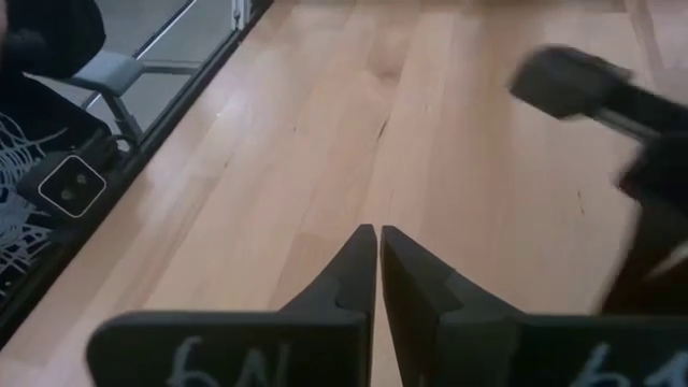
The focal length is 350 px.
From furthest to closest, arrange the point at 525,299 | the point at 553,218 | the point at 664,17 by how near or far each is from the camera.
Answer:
the point at 664,17, the point at 553,218, the point at 525,299

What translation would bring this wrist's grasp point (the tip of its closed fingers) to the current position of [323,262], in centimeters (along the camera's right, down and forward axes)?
(-2.6, 3.3, 15.1)

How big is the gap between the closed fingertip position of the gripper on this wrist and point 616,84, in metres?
0.115

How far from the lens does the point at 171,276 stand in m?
0.271

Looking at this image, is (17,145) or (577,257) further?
(17,145)

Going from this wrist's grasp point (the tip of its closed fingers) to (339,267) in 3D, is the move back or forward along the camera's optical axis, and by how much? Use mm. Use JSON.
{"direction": "back", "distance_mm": 31}

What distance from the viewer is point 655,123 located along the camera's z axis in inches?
5.29

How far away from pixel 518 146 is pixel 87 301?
37.2cm

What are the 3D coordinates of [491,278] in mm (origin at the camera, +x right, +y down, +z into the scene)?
(99, 57, 234)

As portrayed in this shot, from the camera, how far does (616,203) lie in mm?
255

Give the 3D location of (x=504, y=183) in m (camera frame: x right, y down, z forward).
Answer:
(0.129, -0.008, 0.281)

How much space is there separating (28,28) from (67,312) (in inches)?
9.42

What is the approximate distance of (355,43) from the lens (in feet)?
1.458

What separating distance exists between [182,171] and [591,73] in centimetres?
33.1

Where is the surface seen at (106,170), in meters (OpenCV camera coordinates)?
(-0.226, -0.022, 0.331)

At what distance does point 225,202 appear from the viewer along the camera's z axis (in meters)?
0.310

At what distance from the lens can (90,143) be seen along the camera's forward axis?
0.318 m

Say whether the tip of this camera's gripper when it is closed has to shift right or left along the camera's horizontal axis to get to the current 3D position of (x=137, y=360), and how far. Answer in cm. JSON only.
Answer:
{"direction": "left", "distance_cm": 3.2}

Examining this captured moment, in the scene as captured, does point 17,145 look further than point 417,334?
Yes

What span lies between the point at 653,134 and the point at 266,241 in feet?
0.786

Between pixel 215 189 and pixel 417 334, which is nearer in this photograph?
pixel 417 334

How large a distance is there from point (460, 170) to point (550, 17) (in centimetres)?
27.3

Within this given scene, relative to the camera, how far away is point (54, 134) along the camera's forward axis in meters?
0.313

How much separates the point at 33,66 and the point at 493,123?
418 millimetres

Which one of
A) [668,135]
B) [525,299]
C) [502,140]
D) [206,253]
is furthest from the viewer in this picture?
[502,140]

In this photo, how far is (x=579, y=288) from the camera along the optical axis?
222mm

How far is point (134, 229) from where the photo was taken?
30.6 centimetres
